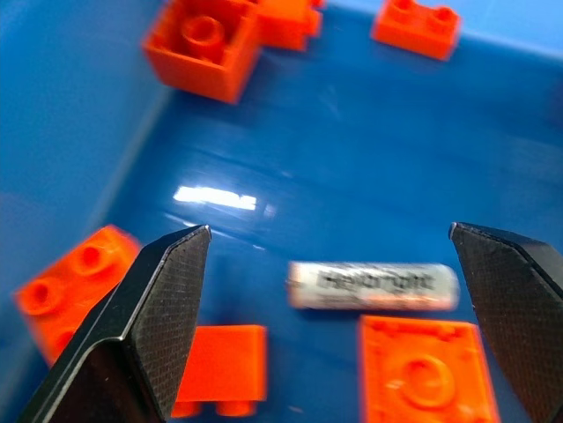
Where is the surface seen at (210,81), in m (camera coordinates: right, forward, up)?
(-0.029, 0.140, 0.053)

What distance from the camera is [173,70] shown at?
5.38 inches

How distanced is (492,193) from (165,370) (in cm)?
13.6

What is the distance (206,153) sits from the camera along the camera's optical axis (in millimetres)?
145

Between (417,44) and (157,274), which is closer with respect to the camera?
(157,274)

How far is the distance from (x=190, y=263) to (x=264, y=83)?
0.102m

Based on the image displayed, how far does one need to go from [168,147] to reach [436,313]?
12.1 cm

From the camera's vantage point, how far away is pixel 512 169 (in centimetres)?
14.5

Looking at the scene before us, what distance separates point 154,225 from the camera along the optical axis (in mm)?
133

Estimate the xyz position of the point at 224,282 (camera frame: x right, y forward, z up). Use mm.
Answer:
(-21, 125, -26)

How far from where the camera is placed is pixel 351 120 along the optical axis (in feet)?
0.500

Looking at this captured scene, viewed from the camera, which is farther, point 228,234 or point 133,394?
point 228,234

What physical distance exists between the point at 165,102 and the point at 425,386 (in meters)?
0.143

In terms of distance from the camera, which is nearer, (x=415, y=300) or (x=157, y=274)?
(x=157, y=274)

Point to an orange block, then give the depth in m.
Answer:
[425,369], 0.098 m

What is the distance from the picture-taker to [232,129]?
0.149 m

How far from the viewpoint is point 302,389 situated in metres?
0.112

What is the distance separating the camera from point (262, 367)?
0.108 metres
